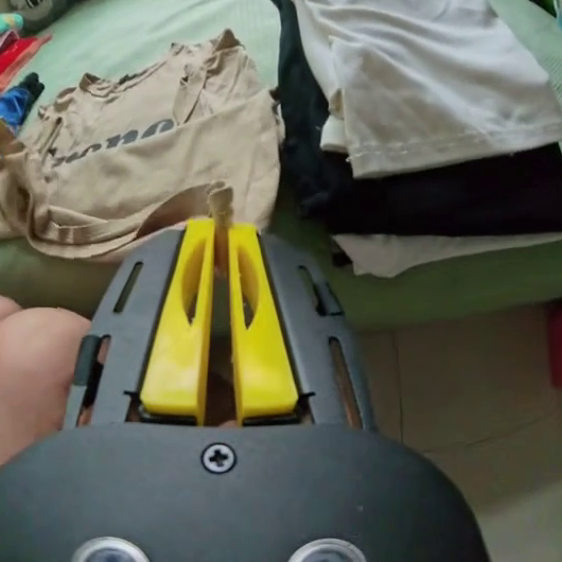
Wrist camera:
From the lens, the point at <366, 108> is about 179 mm away.
Straight-line distance, the point at <366, 108> to the point at <73, 265>: 329 mm.
The Euclidean distance from the point at <469, 70> to the point at <408, 84> measures 75 mm.
The point at <367, 486> is at a depth of 49 mm.
Between the point at <73, 265> and the point at <469, 70>, the one that comes first in depth is the point at <469, 70>.
The point at <82, 5> lies at a distance from the point at <458, 57> of about 1682 mm.
The distance between the lens and the point at <82, 5> is 806 mm.
